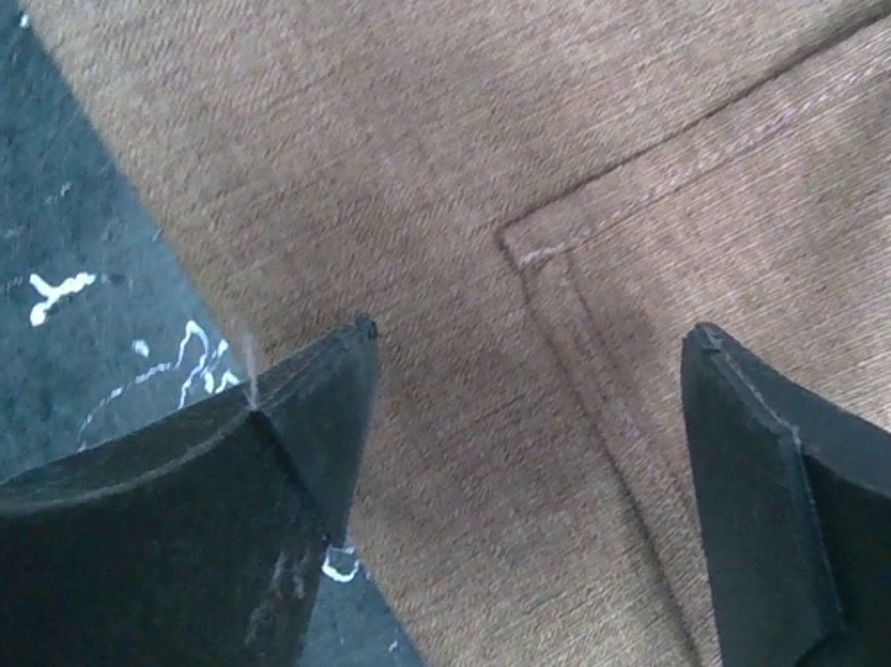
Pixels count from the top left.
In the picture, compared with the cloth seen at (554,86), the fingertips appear lower.
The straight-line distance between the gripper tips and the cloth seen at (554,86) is 5.1 centimetres.
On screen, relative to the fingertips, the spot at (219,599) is lower.
